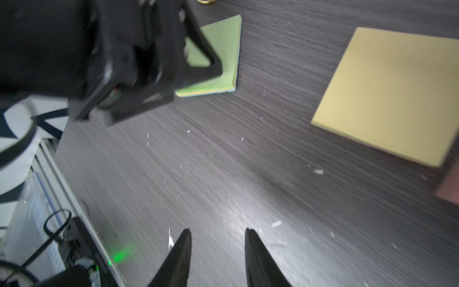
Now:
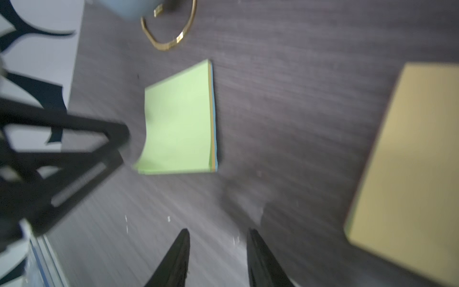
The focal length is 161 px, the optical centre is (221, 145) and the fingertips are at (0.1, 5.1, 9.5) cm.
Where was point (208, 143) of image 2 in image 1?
[232, 69]
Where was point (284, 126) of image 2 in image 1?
[285, 64]
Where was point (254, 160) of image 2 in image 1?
[262, 85]
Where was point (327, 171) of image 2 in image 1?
[307, 90]
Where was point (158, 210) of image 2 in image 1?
[179, 125]
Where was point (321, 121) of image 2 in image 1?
[308, 60]
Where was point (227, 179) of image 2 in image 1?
[240, 99]
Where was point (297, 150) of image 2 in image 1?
[291, 78]
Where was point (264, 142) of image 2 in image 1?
[270, 73]
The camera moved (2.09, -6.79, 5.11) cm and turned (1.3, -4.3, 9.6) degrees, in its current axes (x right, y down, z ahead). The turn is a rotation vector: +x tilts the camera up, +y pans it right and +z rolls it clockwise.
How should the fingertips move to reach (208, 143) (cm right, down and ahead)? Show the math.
Same point in image 1: (232, 69)
Lens distortion: small, but non-square pixels can throw off triangulation
Depth: about 12.1 cm
Right of the camera = (x - centre x) * depth / focal length = (208 - 221) * 12.1 / 161 = -1.0 cm
Down from the camera = (y - centre y) * depth / focal length = (143 - 145) * 12.1 / 161 = -0.2 cm
Offset = (right, down, depth) - fingertips = (-1.0, -0.2, 12.1) - (0.1, 5.1, 9.5) = (-1.1, -5.3, 2.6) cm
Between the fingers? no
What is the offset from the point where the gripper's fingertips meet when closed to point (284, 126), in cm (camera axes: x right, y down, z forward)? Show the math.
Same point in image 1: (285, 64)
Lens distortion: small, but non-square pixels can throw off triangulation
Depth: about 9.8 cm
Right of the camera: about 3.9 cm
Down from the camera: about -1.0 cm
Offset = (right, down, depth) - fingertips = (3.9, -1.0, 9.8) - (0.1, 5.1, 9.5) = (3.8, -6.1, 0.3) cm
Between the fingers? no
